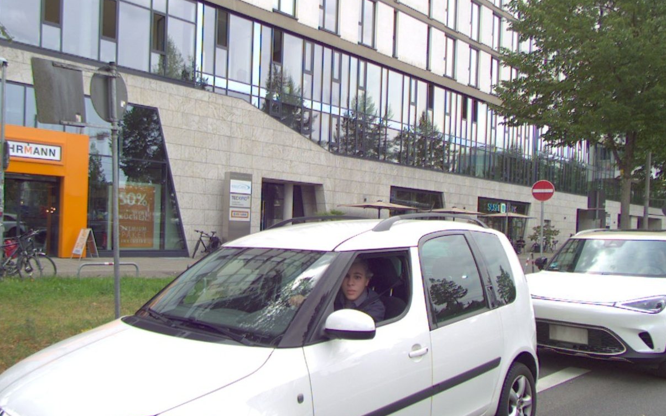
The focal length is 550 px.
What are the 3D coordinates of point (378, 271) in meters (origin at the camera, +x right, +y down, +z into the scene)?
(0.28, 0.41, 3.68)

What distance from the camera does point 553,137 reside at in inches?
822

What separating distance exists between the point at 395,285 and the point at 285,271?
1067 mm

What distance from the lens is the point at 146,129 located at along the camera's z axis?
3531 centimetres

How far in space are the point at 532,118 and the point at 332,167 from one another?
10857 millimetres

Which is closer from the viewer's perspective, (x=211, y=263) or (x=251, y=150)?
(x=211, y=263)

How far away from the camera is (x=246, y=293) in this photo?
408cm

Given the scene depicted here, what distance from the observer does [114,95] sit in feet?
19.2

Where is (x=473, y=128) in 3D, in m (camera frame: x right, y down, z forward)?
(9.06, -4.98, 37.94)

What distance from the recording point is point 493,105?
20.7 metres

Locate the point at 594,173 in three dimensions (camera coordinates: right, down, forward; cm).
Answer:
(2651, -326, 6108)

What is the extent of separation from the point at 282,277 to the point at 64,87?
291cm

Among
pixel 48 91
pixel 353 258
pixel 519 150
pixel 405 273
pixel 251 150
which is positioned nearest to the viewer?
pixel 353 258

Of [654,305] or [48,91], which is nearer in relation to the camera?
[48,91]

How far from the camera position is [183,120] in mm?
20970

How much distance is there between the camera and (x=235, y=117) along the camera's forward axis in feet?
75.3

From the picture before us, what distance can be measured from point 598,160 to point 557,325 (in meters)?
59.8

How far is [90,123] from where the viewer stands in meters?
5.42

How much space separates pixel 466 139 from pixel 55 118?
1355 inches

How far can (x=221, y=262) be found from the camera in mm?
3778

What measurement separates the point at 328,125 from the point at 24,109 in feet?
48.4

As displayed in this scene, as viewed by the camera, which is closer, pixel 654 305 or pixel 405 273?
pixel 405 273

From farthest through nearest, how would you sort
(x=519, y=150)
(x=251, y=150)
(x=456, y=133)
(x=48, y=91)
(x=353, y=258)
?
(x=519, y=150), (x=456, y=133), (x=251, y=150), (x=48, y=91), (x=353, y=258)
